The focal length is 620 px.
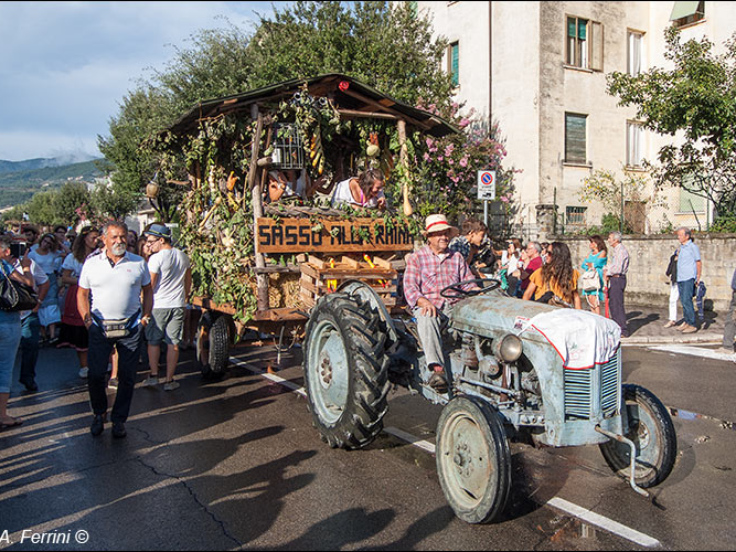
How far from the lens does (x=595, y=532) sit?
12.3ft

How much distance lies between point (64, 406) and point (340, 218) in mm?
3764

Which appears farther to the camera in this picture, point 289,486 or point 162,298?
point 162,298

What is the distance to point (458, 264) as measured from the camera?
537 cm

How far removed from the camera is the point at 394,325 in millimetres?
5400

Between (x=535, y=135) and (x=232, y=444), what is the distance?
691 inches

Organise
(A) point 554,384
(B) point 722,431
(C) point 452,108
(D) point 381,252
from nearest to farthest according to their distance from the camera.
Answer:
(A) point 554,384 < (B) point 722,431 < (D) point 381,252 < (C) point 452,108

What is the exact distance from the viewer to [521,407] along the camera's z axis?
406 cm

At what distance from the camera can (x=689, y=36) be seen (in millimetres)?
15229

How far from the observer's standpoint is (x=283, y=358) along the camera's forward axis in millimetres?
9445

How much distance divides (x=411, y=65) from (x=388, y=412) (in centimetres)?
1454

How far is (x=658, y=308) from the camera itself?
1500cm

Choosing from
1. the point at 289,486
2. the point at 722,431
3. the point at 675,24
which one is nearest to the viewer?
the point at 289,486

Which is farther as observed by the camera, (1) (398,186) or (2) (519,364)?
(1) (398,186)

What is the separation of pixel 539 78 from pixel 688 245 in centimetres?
1036

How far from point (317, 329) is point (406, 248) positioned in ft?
6.79

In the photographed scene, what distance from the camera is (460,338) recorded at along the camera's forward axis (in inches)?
188

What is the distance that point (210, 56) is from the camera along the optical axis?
891 inches

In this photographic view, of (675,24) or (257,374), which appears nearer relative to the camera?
(257,374)

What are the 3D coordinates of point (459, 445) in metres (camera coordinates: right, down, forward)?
(0.59, 1.10, 4.03)

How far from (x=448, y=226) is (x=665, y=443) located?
2369 millimetres

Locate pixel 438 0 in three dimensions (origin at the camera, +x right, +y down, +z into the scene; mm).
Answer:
(2662, -10380, 23407)

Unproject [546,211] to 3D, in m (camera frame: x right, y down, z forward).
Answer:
(5.66, -2.05, 19.69)
